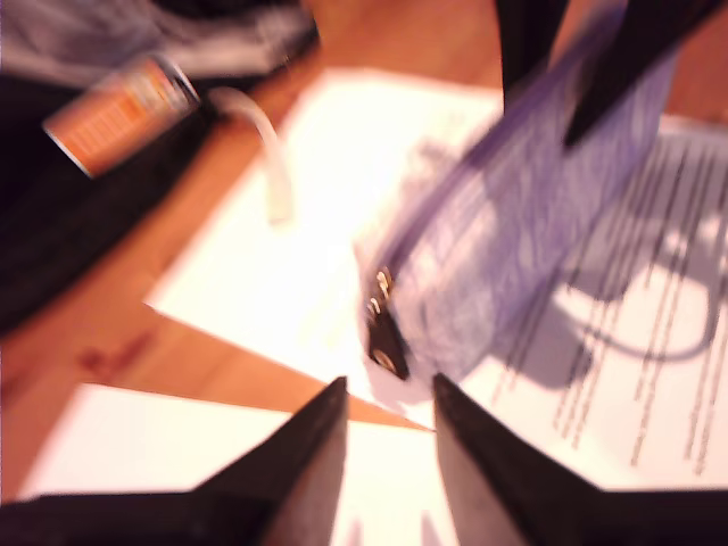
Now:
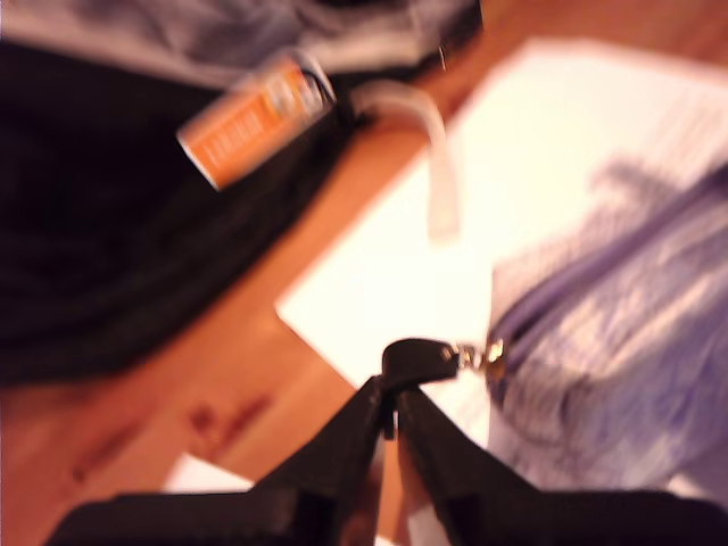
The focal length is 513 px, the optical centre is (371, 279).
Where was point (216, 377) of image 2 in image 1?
[102, 327]
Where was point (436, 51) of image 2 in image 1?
[282, 63]
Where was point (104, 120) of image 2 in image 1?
out of view
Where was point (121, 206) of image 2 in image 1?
out of view
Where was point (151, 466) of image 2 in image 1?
[49, 402]
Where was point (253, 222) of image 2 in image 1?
[125, 201]
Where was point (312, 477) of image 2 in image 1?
on the gripper
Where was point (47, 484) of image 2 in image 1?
out of view
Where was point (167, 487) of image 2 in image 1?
[66, 414]
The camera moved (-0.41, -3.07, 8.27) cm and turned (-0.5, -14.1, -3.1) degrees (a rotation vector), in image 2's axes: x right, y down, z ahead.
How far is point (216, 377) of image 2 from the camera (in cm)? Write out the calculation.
Same point in image 1: (102, 327)
Lens distortion: small
With the camera's turn undone = (102, 327) rotated by (0.5, 14.1, 3.1) degrees = (245, 308)
Disparity in y = 308 - 377 = -69 px
Pixels from centre = 308 - 279 = 29 px
Depth = (focal length · move down - pixels from centre · move ahead) / disparity = (513 · (-3.07) - 29 · 8.27) / (-69) = (-1574.91 - 239.83) / (-69) = -1814.74 / (-69) = 26.3 cm
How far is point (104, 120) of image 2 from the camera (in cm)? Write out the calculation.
Same point in image 1: out of view, so can't triangulate
Estimated depth ≈ 30.9 cm
